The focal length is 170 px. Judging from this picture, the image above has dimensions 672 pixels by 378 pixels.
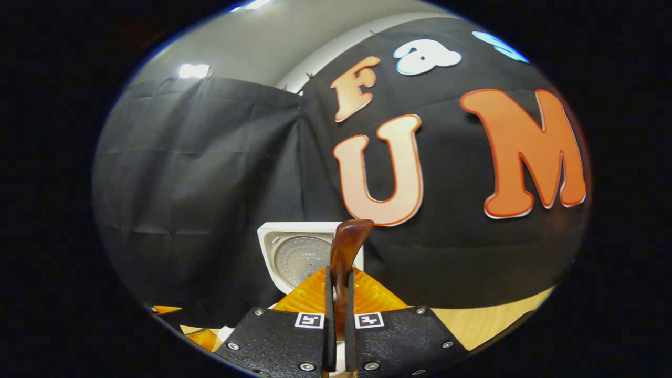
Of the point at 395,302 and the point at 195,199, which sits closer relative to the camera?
the point at 395,302

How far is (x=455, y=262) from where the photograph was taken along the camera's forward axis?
24.7 centimetres

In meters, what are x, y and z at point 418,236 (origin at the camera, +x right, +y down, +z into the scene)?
(0.165, 0.101, 0.307)

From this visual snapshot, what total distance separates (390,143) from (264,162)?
49.1 centimetres

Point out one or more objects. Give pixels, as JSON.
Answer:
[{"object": "cooker lid", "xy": [294, 257]}]

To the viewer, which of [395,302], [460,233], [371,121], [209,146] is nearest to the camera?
[395,302]

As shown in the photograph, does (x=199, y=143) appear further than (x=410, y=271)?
Yes

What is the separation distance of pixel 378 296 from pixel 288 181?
0.607 m

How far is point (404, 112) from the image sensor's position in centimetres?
30.0

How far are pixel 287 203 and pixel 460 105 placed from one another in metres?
0.634

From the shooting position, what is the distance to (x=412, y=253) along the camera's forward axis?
1.018 feet

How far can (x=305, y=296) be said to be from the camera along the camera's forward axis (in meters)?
0.089

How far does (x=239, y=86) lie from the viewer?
0.509 metres

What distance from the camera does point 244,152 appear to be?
22.15 inches

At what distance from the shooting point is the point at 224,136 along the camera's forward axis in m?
0.516

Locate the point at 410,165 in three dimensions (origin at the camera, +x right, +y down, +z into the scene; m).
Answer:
(0.142, -0.062, 0.304)

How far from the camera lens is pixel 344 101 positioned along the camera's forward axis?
0.425 m

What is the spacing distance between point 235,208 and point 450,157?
0.689 meters
